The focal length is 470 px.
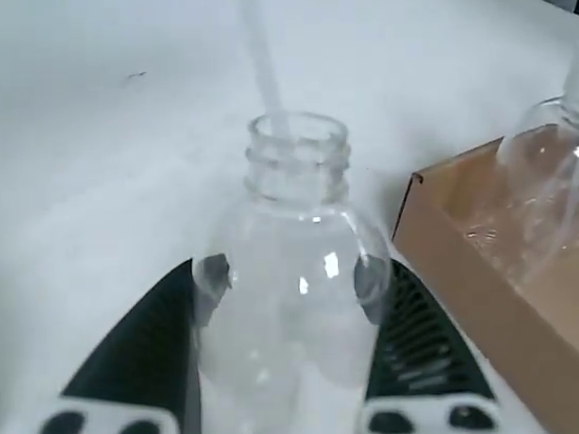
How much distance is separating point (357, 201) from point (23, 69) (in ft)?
0.791

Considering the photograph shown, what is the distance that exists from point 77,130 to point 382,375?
25.7 centimetres

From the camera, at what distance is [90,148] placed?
27.7 cm

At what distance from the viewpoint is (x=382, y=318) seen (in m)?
0.108

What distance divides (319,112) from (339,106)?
16 mm

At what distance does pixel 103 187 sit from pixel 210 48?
14.7 centimetres

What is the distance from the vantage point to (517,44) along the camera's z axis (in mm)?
381

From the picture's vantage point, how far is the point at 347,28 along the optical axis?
0.378 m

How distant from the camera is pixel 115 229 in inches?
9.54

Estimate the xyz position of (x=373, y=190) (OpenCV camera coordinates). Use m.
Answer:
(0.048, -0.015, 0.270)

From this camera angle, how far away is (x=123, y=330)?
9.9 centimetres

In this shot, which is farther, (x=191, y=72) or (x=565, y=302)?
(x=191, y=72)

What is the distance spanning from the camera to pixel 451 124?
12.24 inches

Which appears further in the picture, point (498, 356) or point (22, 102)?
point (22, 102)

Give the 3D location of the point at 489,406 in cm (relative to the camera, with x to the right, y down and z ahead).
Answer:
(3.4, 3.2, 8.0)

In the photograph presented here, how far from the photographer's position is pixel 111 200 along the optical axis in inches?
9.98

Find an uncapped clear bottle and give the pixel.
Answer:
(287, 273)

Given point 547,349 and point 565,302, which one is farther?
point 565,302
